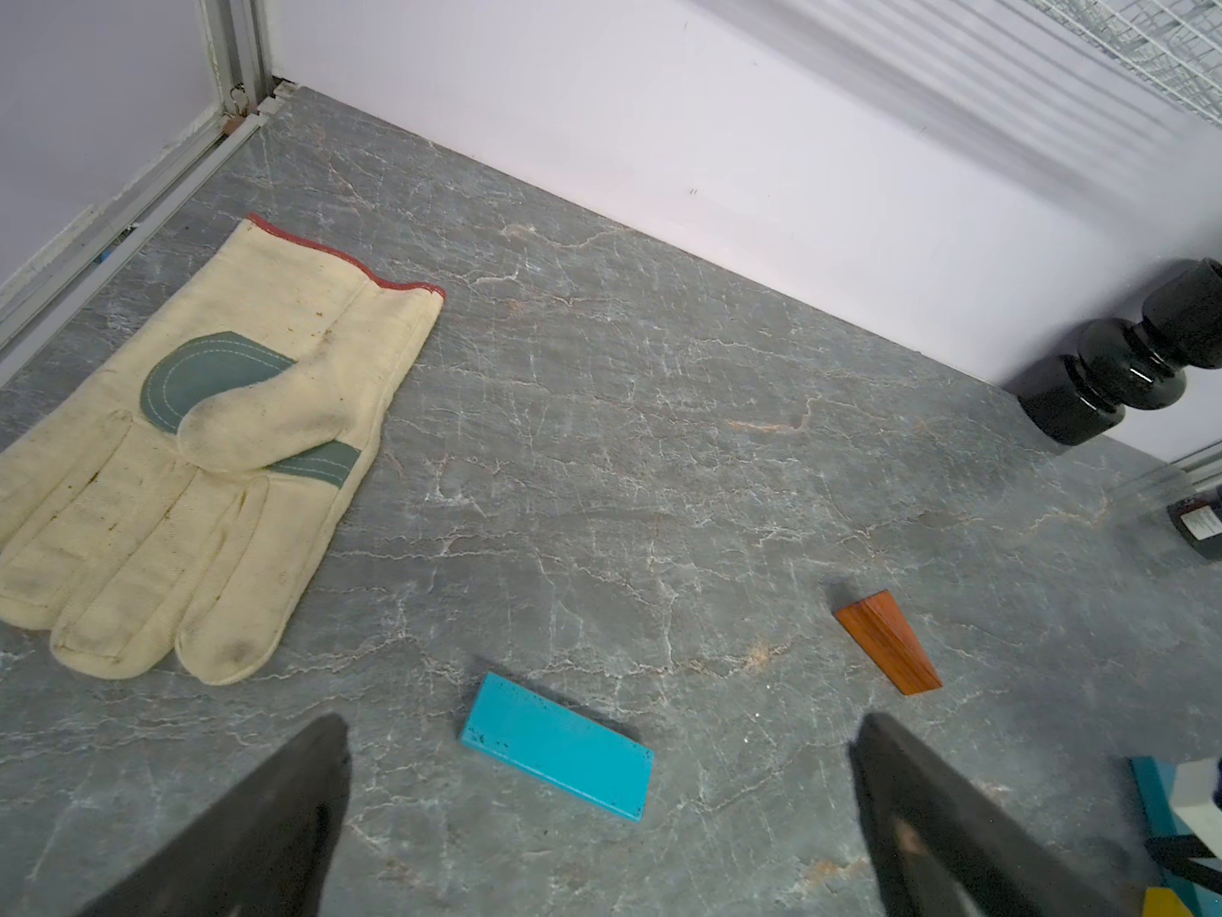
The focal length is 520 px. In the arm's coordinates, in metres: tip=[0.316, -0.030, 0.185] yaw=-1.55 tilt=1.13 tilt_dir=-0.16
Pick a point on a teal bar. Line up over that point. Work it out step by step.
Teal bar: pixel (521, 727)
Going straight down, the gripper lands at: (451, 808)
Offset right in the image ≈ 0.026 m
Offset up in the image ≈ 0.028 m
Image right, in the arm's axes = (cos(yaw), sin(yaw)) = (cos(-1.55), sin(-1.55)) = (0.021, -1.000)
Image up, in the arm's axes = (-sin(yaw), cos(yaw)) = (1.000, 0.021)
Move = offset right × image right + offset up × image up = 0.026 × (0.021, -1.000) + 0.028 × (1.000, 0.021) = (0.029, -0.025) m
Goal = tip + move = (0.316, -0.030) + (0.029, -0.025) = (0.345, -0.055) m
Length of the move = √(0.029² + (-0.025)²) = 0.038 m
Already lined up (within 0.02 m)? 0.038 ≥ 0.02, so no
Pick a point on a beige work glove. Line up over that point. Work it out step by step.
Beige work glove: pixel (160, 510)
Going straight down, the gripper lands at: (451, 808)
Offset right in the image ≈ -0.147 m
Offset up in the image ≈ 0.102 m
Image right, in the arm's axes = (cos(yaw), sin(yaw)) = (cos(-1.55), sin(-1.55)) = (0.021, -1.000)
Image up, in the arm's axes = (-sin(yaw), cos(yaw)) = (1.000, 0.021)
Move = offset right × image right + offset up × image up = -0.147 × (0.021, -1.000) + 0.102 × (1.000, 0.021) = (0.099, 0.149) m
Goal = tip + move = (0.316, -0.030) + (0.099, 0.149) = (0.415, 0.119) m
Length of the move = √(0.099² + 0.149²) = 0.179 m
Already lined up (within 0.02 m)? 0.179 ≥ 0.02, so no
